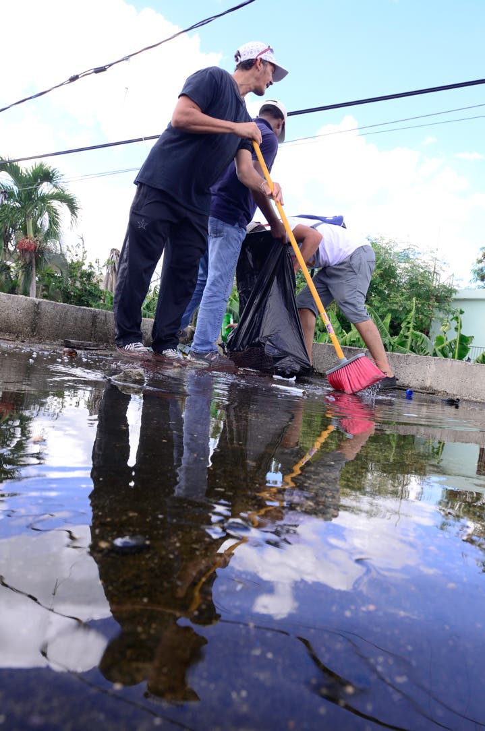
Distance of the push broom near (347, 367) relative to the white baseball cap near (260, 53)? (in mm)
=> It's about 1606 millimeters.
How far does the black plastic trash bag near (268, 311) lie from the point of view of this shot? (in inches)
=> 165.3 inches.
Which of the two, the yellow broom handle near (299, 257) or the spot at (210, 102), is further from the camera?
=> The yellow broom handle near (299, 257), I'd say.
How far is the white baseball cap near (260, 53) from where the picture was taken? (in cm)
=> Maybe 383.7 centimeters.
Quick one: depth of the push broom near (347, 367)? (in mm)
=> It's about 3983 millimeters away.
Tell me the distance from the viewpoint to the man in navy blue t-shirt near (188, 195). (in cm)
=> I'd estimate 368.4 centimeters.
